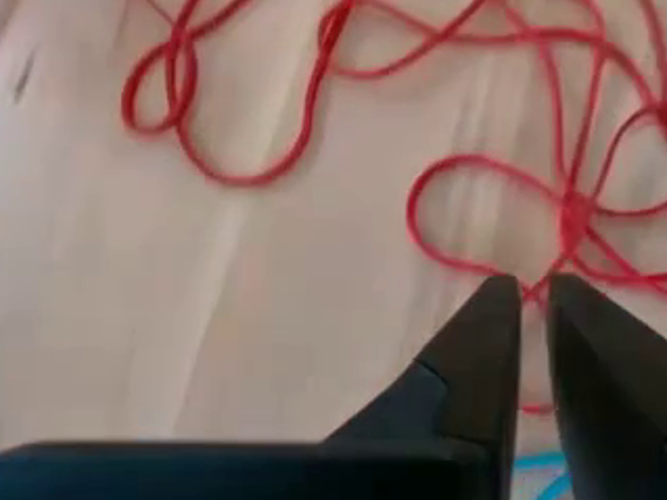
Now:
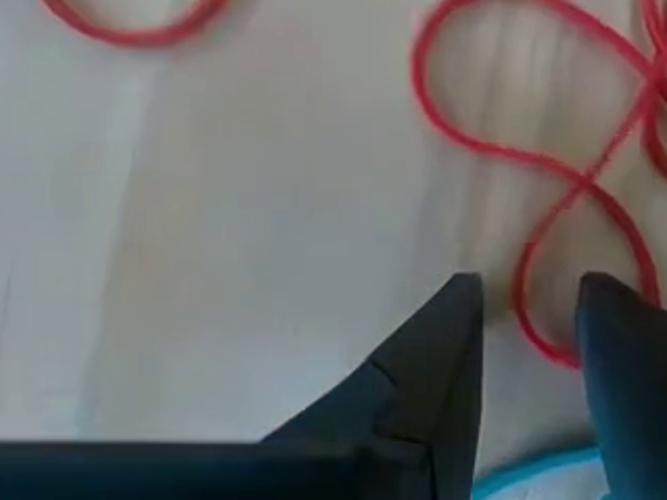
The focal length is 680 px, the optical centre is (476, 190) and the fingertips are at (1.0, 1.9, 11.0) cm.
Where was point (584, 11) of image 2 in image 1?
[522, 173]
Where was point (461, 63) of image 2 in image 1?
[440, 208]
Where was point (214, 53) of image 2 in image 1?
[287, 193]
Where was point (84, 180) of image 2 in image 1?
[196, 272]
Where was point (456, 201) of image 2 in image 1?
[435, 301]
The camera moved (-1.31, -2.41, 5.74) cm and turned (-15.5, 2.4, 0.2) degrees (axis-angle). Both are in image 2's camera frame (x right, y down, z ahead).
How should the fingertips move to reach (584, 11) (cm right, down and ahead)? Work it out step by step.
Same point in image 1: (522, 173)
Lens distortion: small
Corrected for the turn = (522, 173) rotated by (15.5, -2.4, -0.2) degrees = (494, -17)
Shift in x = 494 − 584 = -90 px
Pixels from centre = 494 − 476 = 18 px
Depth = (focal length × move right − pixels from centre × move ahead) / shift = (680 × (-1.31) − 18 × 5.74) / (-90) = (-890.8 − 103.32) / (-90) = -994.12 / (-90) = 11.0 cm
Right of the camera = (x − centre x) × depth / focal length = (584 − 476) × 11.0 / 680 = 1.7 cm
Down from the camera = (y − centre y) × depth / focal length = (11 − 190) × 11.0 / 680 = -2.9 cm
Offset = (right, down, depth) − fingertips = (1.7, -2.9, 11.0) − (1.0, 1.9, 11.0) = (0.7, -4.8, 0.0) cm
Would the fingertips close on that exact spot? no
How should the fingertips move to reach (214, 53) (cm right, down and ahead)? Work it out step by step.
Same point in image 1: (287, 193)
Lens distortion: small
Corrected for the turn = (287, 193) rotated by (15.5, -2.4, -0.2) degrees = (248, 4)
Shift in y = 4 − 53 = -49 px
Pixels from centre = 4 − 190 = -186 px
Depth = (focal length × move down − pixels from centre × move ahead) / shift = (680 × (-2.41) − (-186) × 5.74) / (-49) = (-1638.8 − (-1067.64)) / (-49) = -571.16 / (-49) = 11.7 cm
Right of the camera = (x − centre x) × depth / focal length = (214 − 476) × 11.7 / 680 = -4.5 cm
Down from the camera = (y − centre y) × depth / focal length = (53 − 190) × 11.7 / 680 = -2.4 cm
Offset = (right, down, depth) − fingertips = (-4.5, -2.4, 11.7) − (1.0, 1.9, 11.0) = (-5.5, -4.3, 0.7) cm
Would the fingertips close on that exact spot? no
